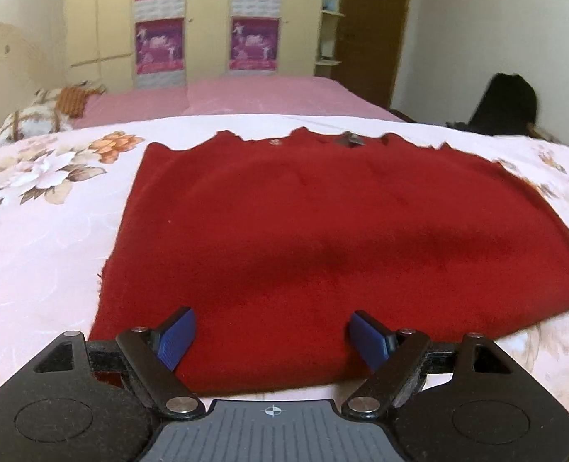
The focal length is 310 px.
[request] distance from camera to point 315,174, in centimetres?
[reply] 25
[request] distance from camera to point 370,279, in centimetres?
[reply] 17
[request] distance from camera to the floral bedspread near 25,245, in centimetres?
[reply] 18
[request] distance from camera to the dark red knit garment near 315,228, in centimetres?
[reply] 19
[request] distance from camera to point 75,77, in centimetres?
[reply] 182
[request] distance from camera to point 93,201, in centimetres?
[reply] 24
